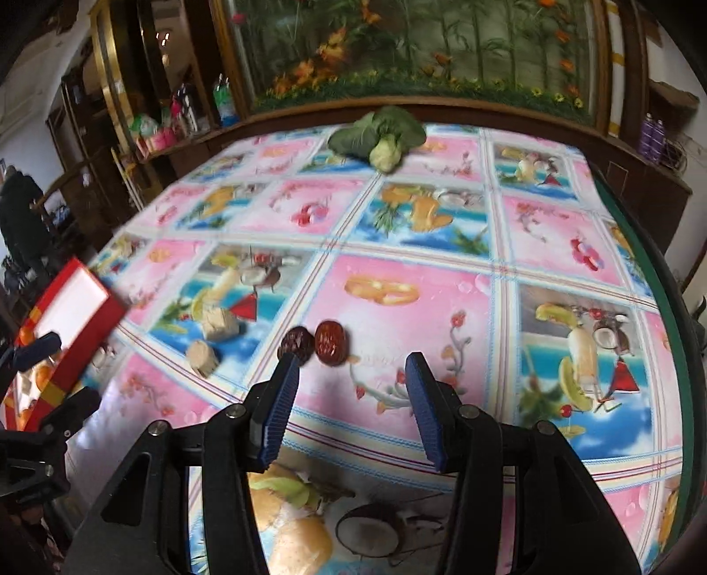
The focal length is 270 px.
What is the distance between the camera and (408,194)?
0.919 feet

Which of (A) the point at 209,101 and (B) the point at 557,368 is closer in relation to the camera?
(B) the point at 557,368

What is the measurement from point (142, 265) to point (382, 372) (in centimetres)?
32.9

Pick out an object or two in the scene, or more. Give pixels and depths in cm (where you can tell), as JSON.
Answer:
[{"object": "box", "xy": [74, 319]}, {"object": "dates", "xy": [316, 343], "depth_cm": 15.4}]

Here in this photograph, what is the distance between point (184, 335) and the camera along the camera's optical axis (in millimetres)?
189

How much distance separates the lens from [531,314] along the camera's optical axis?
15.7cm

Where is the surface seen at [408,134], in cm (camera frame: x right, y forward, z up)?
(7.9, 31.7, 21.1)

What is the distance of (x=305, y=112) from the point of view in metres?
1.051

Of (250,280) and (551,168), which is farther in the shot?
(551,168)

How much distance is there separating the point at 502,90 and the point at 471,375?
48.08 inches

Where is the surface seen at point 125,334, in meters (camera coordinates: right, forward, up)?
(-0.222, 0.199, -0.042)

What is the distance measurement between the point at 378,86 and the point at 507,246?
114.8 cm

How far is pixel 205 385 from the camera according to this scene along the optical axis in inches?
6.15

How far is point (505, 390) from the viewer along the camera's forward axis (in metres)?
0.127

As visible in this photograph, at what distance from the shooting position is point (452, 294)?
0.587 ft

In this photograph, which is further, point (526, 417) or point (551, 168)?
point (551, 168)

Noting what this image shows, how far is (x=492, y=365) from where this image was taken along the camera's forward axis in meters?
0.139

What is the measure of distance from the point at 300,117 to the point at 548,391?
1.345 meters
